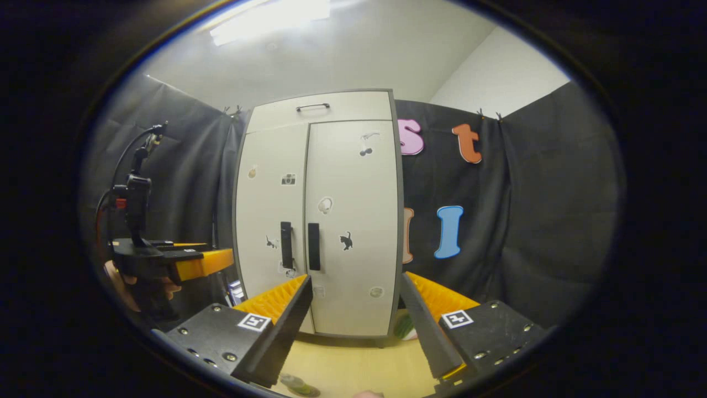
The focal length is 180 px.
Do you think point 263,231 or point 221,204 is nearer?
point 263,231

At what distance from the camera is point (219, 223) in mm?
916

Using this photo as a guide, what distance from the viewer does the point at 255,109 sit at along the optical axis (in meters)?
0.538

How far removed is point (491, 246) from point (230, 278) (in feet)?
5.702

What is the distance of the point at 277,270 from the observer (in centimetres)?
47.9

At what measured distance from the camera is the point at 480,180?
2.852 feet

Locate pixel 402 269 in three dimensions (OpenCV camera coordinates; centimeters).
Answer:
(26.4, 40.5, 88.2)

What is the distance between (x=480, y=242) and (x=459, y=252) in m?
0.160

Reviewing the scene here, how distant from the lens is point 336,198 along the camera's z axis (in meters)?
0.492

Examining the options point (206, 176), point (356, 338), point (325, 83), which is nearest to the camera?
point (356, 338)

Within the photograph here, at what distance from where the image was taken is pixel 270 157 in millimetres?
503

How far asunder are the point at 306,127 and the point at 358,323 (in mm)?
745

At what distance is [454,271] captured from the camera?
2.825 ft

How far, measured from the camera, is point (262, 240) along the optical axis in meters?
0.488

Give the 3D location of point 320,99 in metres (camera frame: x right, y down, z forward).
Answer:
(-0.120, -0.412, 0.518)

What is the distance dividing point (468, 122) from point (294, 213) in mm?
1187

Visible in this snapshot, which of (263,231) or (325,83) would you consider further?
(325,83)

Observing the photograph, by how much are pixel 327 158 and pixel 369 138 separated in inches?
5.65

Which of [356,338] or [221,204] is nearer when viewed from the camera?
[356,338]

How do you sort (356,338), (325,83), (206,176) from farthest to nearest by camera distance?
(325,83)
(206,176)
(356,338)

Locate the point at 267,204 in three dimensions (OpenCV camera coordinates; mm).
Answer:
(-262, 2, 494)

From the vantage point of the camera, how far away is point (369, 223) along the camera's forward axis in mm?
486

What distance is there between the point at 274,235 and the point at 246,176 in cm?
24.2
